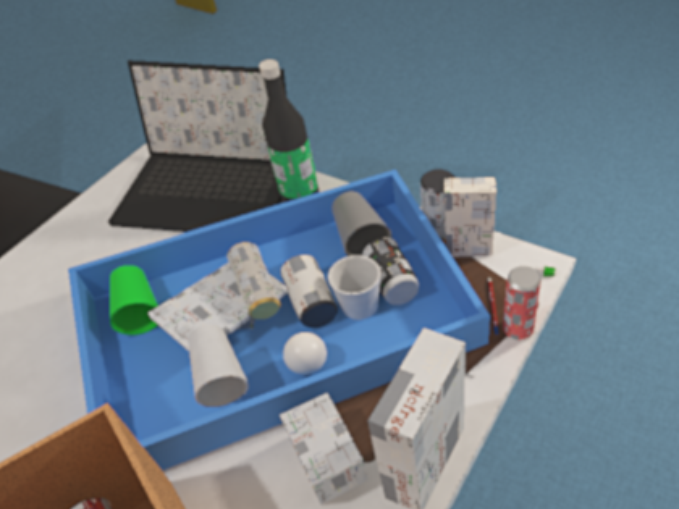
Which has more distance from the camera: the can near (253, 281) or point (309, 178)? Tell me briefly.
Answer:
Point (309, 178), I'd say.
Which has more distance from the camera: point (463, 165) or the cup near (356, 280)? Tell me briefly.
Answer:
Point (463, 165), I'd say.
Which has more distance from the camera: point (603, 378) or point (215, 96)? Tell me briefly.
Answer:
Point (603, 378), I'd say.
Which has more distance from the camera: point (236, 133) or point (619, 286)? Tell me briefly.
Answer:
Point (619, 286), I'd say.
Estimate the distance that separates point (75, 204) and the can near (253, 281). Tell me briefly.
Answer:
About 0.54 m, straight-line.
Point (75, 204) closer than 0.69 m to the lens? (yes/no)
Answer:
No.
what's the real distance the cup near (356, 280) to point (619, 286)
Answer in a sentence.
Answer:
It comes to 1.16 m.
